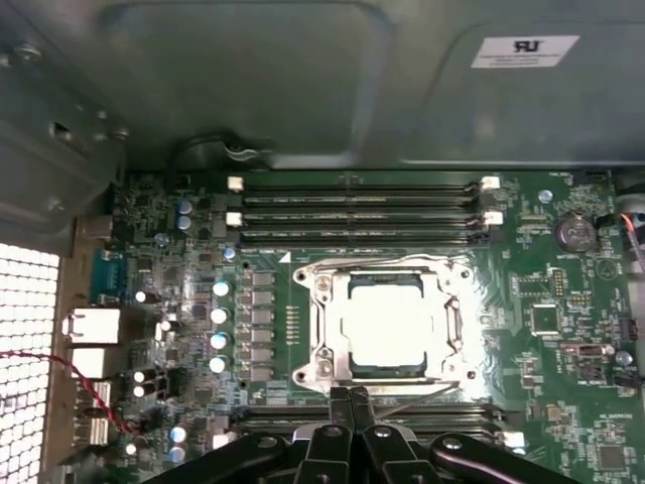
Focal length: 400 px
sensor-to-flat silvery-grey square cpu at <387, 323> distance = 218 millimeters.
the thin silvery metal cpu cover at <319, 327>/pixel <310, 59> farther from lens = The thin silvery metal cpu cover at <319, 327>.
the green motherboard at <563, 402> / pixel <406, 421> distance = 89 millimeters.
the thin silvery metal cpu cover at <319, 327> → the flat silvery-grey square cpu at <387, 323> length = 37 millimeters.
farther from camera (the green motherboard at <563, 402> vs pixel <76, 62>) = The green motherboard at <563, 402>.
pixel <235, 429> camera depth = 205 millimeters.
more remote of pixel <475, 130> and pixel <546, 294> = Pixel <546, 294>.
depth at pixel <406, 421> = 214 millimeters.
